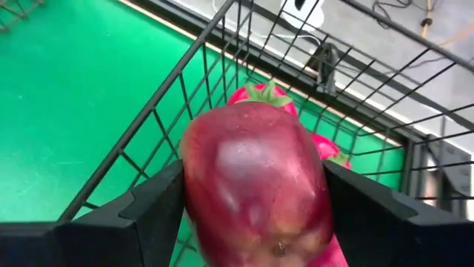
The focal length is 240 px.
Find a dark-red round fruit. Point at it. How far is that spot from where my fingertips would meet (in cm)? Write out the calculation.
Where the fingertips would meet: pixel (260, 174), depth ≈ 10.9 cm
Dark-red round fruit: pixel (255, 185), depth ≈ 8.1 cm
Ahead = object depth - fingertip depth = 8.1 - 10.9 = -2.8 cm
Right of the fingertips ≈ -0.5 cm
Down from the fingertips ≈ -0.1 cm
Straight-line distance = √(ahead² + right² + down²) = √((-2.8)² + (-0.5)² + (-0.1)²) = 2.8 cm
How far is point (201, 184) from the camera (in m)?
0.086
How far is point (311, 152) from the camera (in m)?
0.093
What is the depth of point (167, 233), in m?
0.080
